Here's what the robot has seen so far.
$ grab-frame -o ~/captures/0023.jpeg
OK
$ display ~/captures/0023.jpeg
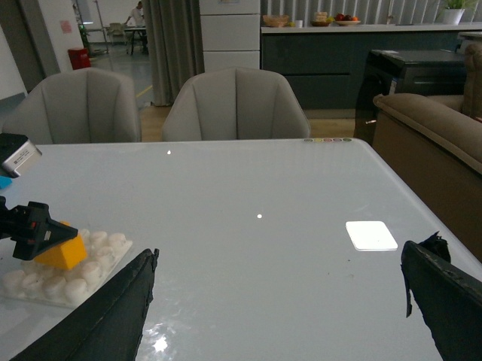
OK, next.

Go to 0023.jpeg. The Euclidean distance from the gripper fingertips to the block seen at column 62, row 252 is 37.1 cm.
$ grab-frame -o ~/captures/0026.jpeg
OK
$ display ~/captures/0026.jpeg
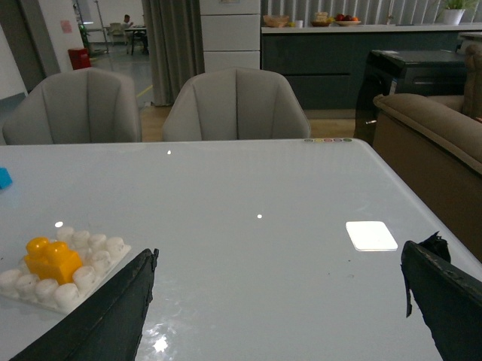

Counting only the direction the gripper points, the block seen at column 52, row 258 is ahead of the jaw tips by 20.4 cm.
